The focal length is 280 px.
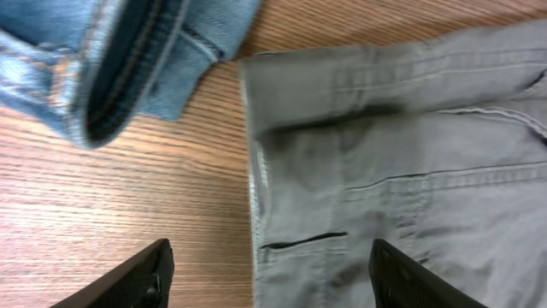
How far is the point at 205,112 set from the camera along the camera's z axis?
0.429 ft

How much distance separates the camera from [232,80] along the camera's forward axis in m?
0.129

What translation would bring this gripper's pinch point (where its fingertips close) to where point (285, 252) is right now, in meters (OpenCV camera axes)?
(0.008, 0.027, 0.076)

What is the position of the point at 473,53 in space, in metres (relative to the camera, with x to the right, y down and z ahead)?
(0.110, -0.056, 0.151)

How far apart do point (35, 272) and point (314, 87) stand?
16.8cm

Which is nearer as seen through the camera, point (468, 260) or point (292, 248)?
point (292, 248)

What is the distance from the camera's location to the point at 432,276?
68 mm

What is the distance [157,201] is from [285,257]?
8.4 centimetres

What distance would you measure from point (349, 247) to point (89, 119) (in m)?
0.163

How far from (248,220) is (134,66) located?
0.323ft

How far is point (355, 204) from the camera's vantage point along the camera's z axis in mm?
172

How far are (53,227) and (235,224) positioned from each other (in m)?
0.088

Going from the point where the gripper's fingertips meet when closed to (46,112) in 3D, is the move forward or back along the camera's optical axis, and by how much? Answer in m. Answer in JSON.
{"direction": "back", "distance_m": 0.036}

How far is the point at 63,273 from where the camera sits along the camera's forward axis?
0.465ft

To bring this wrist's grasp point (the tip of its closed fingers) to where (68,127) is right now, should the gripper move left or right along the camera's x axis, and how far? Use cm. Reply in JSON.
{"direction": "left", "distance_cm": 4.6}

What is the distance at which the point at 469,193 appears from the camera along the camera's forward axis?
0.194m

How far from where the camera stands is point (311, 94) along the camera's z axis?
14.1 cm

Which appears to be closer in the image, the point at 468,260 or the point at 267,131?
the point at 267,131

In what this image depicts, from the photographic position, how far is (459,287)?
22.7 centimetres

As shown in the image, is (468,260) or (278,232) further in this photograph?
(468,260)

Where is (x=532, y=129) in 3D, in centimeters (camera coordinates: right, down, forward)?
(17.3, -1.7, 18.3)

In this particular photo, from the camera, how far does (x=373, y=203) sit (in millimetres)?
175

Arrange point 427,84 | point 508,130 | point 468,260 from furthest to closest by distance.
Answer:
point 468,260, point 508,130, point 427,84

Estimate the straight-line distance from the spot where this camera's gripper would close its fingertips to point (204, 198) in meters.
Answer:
0.063

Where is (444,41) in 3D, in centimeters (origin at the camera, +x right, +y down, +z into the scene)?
(9.1, -6.0, 14.6)

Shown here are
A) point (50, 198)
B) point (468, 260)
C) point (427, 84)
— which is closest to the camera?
point (50, 198)

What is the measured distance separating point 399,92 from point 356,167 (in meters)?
0.047
